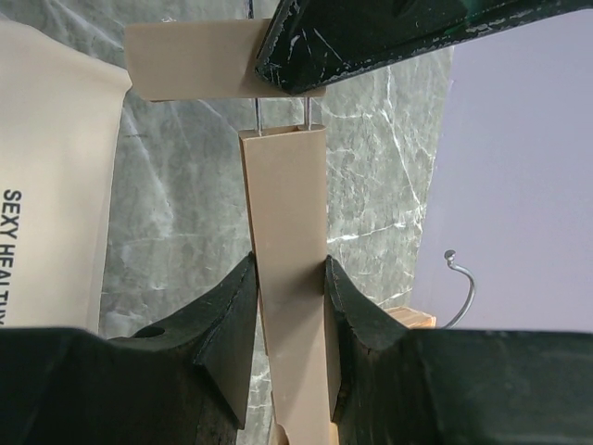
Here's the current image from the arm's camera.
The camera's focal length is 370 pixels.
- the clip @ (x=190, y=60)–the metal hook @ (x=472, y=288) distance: 488 mm.
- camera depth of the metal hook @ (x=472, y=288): 492 mm.
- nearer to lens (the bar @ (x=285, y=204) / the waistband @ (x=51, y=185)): The bar.
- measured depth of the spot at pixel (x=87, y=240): 203 mm.
